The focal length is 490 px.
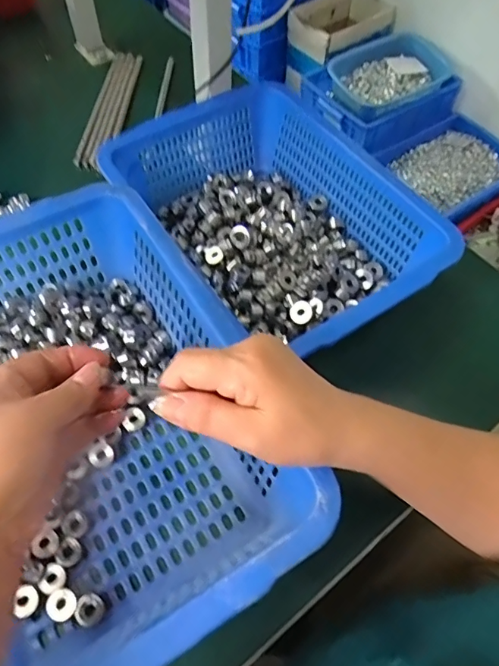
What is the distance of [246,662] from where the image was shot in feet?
1.211

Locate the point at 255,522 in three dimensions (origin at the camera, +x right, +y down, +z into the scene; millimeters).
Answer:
(5, 152, 392)

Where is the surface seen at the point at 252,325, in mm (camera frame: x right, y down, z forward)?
(2, -7, 455)

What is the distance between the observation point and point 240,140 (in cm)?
57.4

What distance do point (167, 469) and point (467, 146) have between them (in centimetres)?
171.5

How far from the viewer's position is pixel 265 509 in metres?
0.388

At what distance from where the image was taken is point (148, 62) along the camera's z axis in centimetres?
75.1

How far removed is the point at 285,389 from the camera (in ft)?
0.899

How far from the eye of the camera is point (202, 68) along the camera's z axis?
1.714 feet

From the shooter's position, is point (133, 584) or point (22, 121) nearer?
point (133, 584)

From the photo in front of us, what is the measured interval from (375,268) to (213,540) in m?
0.300

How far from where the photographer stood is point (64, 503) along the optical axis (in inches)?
15.76

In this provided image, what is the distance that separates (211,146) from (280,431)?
40.3 centimetres

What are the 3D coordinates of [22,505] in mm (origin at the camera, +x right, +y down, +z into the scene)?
(-115, 88, 248)

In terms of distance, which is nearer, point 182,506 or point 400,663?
point 400,663

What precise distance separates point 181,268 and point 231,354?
143 millimetres

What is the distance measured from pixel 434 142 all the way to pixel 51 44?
1.368m

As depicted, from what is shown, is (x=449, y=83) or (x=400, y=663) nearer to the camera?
(x=400, y=663)

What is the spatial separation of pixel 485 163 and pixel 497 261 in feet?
1.532

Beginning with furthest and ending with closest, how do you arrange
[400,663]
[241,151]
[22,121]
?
1. [22,121]
2. [241,151]
3. [400,663]

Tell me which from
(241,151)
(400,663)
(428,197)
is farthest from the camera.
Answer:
(428,197)

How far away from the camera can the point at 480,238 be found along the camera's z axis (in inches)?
57.15

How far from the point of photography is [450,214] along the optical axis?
1.545 meters
